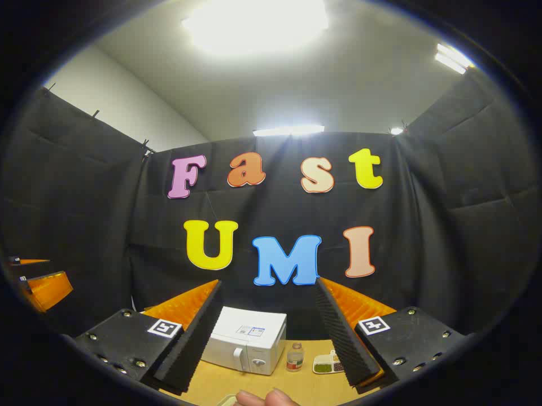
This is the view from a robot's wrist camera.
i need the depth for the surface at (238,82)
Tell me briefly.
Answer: The camera is separated from the surface at (238,82) by 1.874 m.
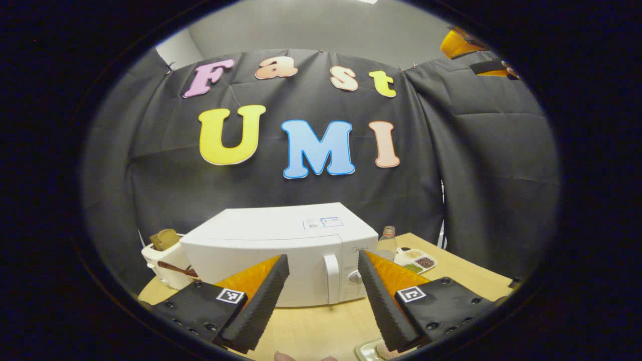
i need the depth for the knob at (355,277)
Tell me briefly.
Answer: The camera is separated from the knob at (355,277) by 0.285 m.
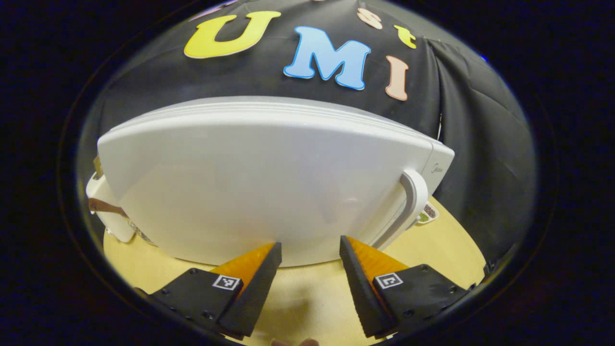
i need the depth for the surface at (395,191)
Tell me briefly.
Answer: The camera is separated from the surface at (395,191) by 0.140 m.
